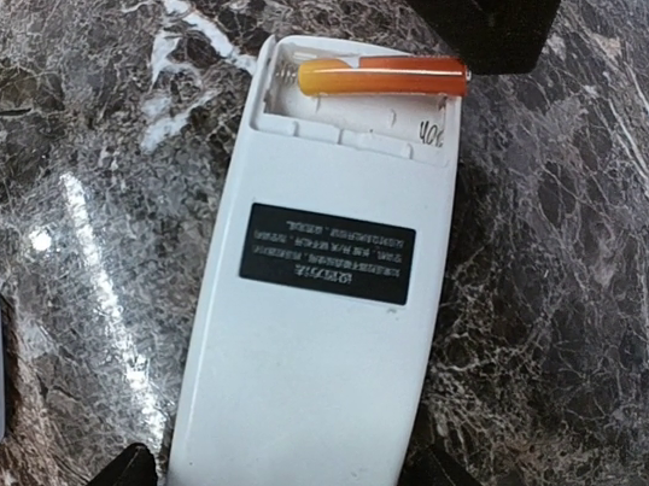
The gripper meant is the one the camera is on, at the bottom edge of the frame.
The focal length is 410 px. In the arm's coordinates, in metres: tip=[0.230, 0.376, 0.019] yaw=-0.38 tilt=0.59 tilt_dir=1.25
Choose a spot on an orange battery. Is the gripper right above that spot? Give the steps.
Orange battery: at (337, 76)
Going straight down, the gripper lands at: (285, 468)
Gap right in the picture: about 0.013 m
Gap up in the picture: about 0.096 m
Picture right, in the arm's axes = (cos(yaw), sin(yaw)) = (cos(-0.38), sin(-0.38)) = (0.929, -0.371)
Picture up, in the arm's axes = (-sin(yaw), cos(yaw)) = (0.371, 0.929)
Move = gap right * picture right + gap up * picture up = 0.013 * (0.929, -0.371) + 0.096 * (0.371, 0.929) = (0.048, 0.084) m
Goal = tip + move = (0.230, 0.376) + (0.048, 0.084) = (0.278, 0.460) m
Distance to move = sqrt(0.048^2 + 0.084^2) = 0.097 m
Lined up (within 0.02 m)? 0.097 >= 0.02, so no
